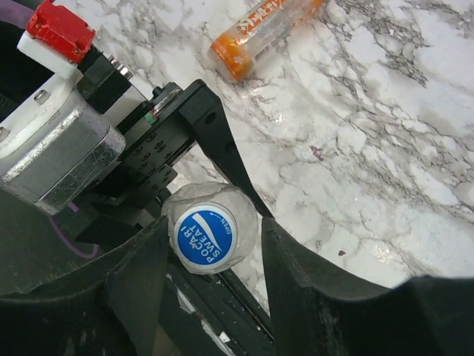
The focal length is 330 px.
1. Estimate the left/right move needed to align the gripper with the bottle near 235,52. Measure in centimetres.
Right by 2.0 centimetres.
2. Please report the left/right offset of the cap near 204,236 from the gripper. Measure in centimetres.
Left by 0.4 centimetres.
3. What is the remaining forward travel for the fingers to reach the bottle near 235,52, in centimetres?
34.2 centimetres.
4. Please report the distance between the lens and the cap near 204,236. Measure in centimetres.
14.4 centimetres.
